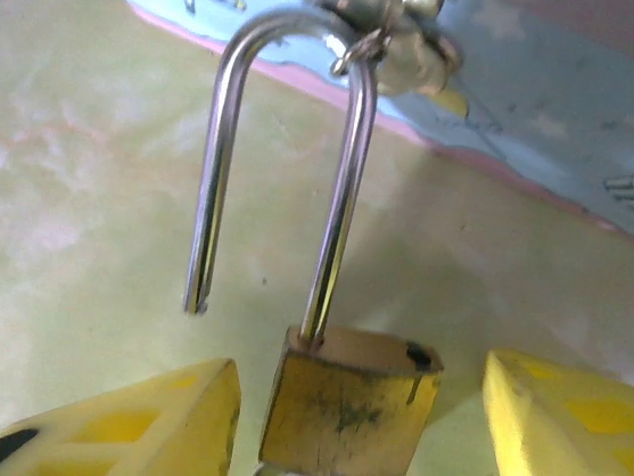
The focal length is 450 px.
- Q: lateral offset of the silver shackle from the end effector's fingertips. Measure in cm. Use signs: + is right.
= -1.0
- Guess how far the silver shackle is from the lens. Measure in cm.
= 6.7
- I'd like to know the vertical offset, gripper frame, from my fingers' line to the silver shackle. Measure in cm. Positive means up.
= 6.9
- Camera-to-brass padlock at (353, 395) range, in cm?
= 7.7
